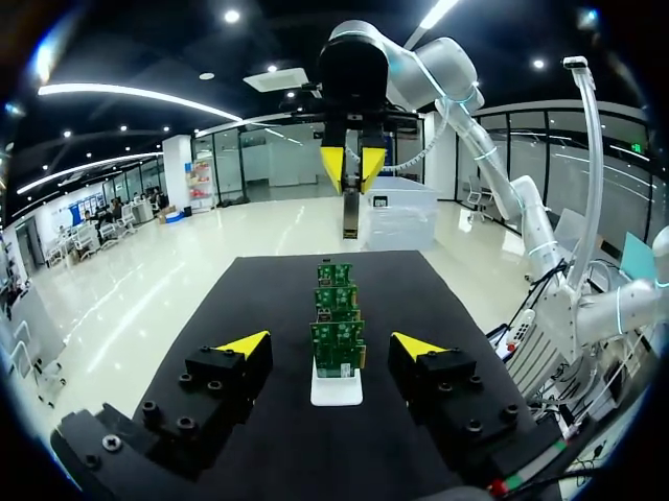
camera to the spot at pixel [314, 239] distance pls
Depth: 3.04 metres.

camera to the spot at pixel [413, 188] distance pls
Depth: 2.41 metres.

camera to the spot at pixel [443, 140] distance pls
Depth: 4.58 metres.

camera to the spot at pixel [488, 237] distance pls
Depth: 3.20 metres.

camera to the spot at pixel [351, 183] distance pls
Depth: 0.18 metres.

